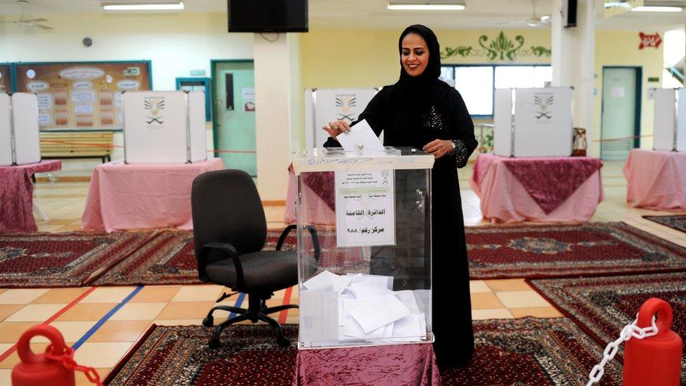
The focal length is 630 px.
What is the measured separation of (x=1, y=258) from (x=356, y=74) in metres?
8.29

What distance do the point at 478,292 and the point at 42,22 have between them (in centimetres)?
904

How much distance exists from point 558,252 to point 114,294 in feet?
10.9

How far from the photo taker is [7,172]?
19.2ft

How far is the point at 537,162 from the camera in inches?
241

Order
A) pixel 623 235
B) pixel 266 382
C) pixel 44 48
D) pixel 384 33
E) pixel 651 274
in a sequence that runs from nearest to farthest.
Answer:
pixel 266 382, pixel 651 274, pixel 623 235, pixel 44 48, pixel 384 33

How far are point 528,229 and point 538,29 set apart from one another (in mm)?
7457

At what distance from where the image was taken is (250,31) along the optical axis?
7.23 m

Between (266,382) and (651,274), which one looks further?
(651,274)

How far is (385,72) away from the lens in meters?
12.2

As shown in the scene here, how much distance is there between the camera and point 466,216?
6.75 meters

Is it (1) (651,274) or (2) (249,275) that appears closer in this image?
(2) (249,275)

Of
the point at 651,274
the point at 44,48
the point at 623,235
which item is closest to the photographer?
the point at 651,274

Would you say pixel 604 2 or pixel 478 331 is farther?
pixel 604 2

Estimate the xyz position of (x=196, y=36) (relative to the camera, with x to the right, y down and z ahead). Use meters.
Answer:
(-2.37, -2.52, 10.16)

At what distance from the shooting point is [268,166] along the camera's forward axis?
7.62 m

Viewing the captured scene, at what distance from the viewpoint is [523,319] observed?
3408 mm

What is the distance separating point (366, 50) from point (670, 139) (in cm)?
656

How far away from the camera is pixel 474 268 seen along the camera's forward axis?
4.54 metres

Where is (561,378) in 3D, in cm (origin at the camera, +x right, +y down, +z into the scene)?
(93, 79, 266)

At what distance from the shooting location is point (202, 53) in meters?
10.2

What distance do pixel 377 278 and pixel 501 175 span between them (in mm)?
4631

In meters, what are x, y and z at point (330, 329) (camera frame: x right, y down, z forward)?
(-0.03, 0.36, 1.65)
